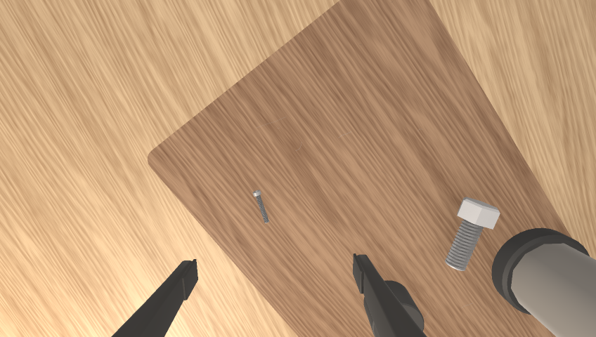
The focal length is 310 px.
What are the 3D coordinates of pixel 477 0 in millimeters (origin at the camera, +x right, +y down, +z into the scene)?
(159, -149, 270)

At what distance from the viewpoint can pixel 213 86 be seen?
28.4 centimetres

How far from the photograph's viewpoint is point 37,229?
31.1cm

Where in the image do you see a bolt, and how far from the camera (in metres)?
(261, 205), 0.301 metres

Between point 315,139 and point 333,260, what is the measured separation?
0.130m

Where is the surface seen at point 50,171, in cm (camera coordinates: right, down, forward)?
(-24.2, 0.3, 29.9)

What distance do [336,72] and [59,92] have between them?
25.7 cm

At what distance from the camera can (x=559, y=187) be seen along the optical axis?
30.7 cm

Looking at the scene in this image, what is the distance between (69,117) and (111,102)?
44 mm

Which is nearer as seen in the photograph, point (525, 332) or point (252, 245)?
point (252, 245)

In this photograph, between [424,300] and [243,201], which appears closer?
[243,201]

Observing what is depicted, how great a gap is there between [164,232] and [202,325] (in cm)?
11.4

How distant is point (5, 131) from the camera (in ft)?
0.953

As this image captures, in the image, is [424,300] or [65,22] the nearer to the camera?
[65,22]

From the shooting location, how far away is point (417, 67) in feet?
0.922

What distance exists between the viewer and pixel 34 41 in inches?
10.79

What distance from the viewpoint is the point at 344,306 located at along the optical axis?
0.332 meters

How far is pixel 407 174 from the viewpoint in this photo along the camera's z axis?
30.2 cm
